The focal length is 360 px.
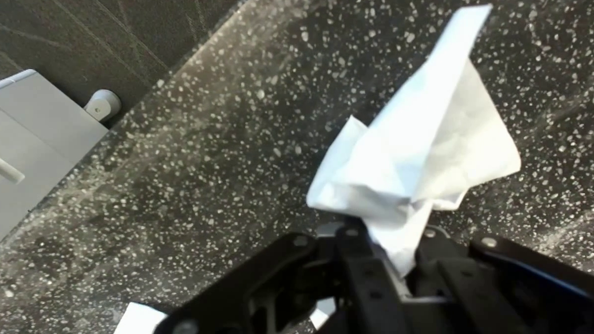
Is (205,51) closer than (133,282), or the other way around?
(205,51)

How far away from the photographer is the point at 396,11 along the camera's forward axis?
0.143 meters

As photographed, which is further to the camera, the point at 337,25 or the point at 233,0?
the point at 233,0

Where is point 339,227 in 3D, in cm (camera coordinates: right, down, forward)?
(1.6, 2.2, 13.4)

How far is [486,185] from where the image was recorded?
0.600 ft

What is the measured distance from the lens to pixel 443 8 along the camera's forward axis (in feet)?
0.467

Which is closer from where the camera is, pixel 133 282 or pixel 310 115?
pixel 310 115

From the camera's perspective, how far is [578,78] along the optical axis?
0.508 ft

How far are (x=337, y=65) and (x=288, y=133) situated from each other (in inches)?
1.51

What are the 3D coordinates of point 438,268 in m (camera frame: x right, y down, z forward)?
(0.043, 0.031, 0.110)

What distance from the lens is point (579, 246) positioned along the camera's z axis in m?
0.203

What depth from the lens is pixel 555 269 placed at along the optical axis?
106mm

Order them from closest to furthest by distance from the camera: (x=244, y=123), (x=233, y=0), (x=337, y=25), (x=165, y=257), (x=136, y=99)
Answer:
(x=337, y=25) < (x=244, y=123) < (x=165, y=257) < (x=233, y=0) < (x=136, y=99)

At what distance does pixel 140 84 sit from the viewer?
1043 millimetres

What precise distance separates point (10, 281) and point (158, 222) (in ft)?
0.359

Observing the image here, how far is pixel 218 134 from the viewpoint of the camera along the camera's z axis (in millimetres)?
171

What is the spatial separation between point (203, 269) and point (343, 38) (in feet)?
0.498

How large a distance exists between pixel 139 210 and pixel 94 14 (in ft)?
3.176

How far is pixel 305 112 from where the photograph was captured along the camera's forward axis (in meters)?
0.166

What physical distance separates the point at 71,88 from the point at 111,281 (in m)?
1.024

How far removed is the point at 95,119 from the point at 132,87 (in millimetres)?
141

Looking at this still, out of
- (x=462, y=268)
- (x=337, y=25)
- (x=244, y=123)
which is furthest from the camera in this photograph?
(x=244, y=123)

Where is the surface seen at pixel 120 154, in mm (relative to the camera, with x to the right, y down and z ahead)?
(-86, -6, 178)
